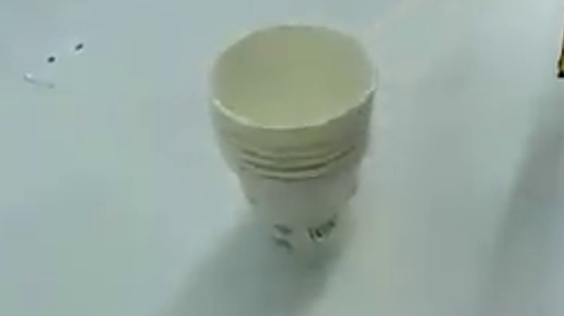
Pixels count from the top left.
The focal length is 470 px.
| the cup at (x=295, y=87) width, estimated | 64 millimeters. |
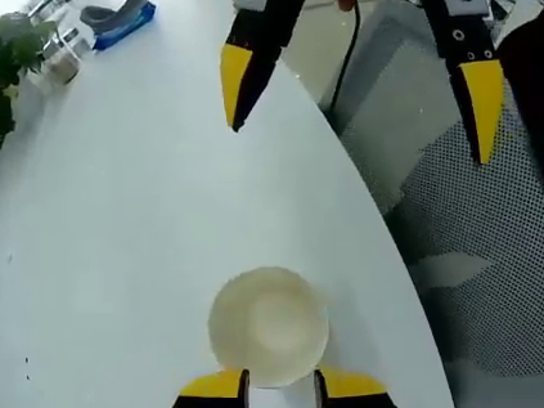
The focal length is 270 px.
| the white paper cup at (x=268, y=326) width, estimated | 75 millimeters. |
